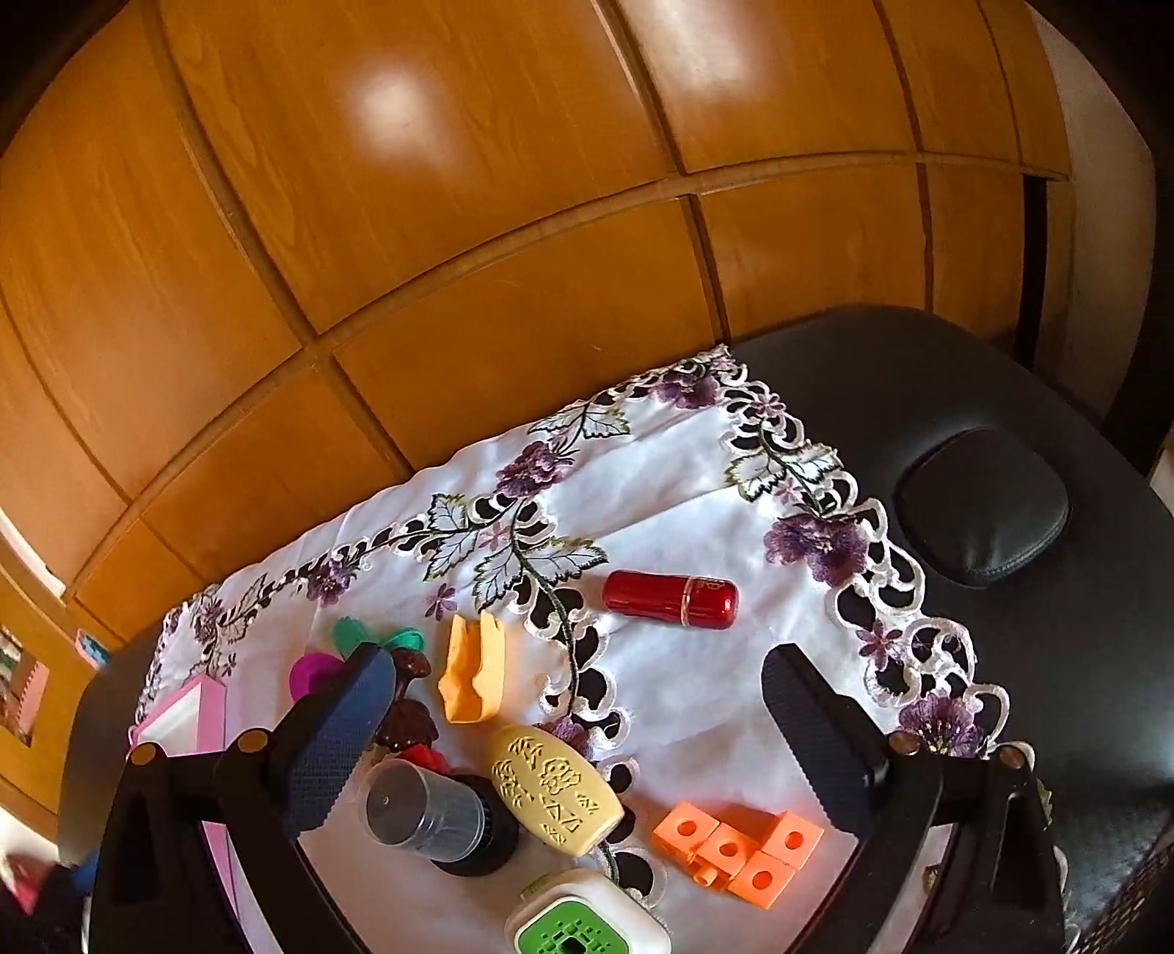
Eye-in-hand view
- the yellow soap at (x=564, y=803) depth from viewpoint: 16 centimetres
- measured distance the yellow soap at (x=564, y=803) to the red cylinder at (x=687, y=601): 11 centimetres
- sensor-to-red cylinder at (x=687, y=601) distance: 22 centimetres
